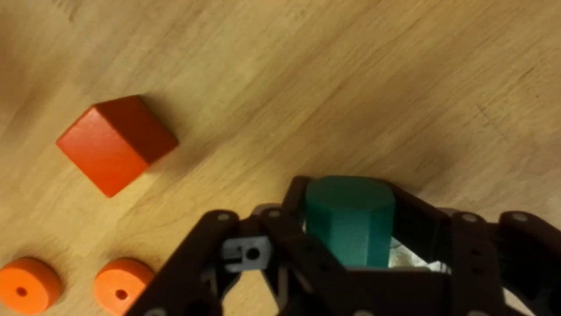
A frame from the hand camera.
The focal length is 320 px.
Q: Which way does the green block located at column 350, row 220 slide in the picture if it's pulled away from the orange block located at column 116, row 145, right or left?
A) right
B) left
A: A
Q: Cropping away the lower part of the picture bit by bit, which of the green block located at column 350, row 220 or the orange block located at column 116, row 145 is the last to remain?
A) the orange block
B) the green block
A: A
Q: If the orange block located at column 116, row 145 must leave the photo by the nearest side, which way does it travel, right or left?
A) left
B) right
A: A
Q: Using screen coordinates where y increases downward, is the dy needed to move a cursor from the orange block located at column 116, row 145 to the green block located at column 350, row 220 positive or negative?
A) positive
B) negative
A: A
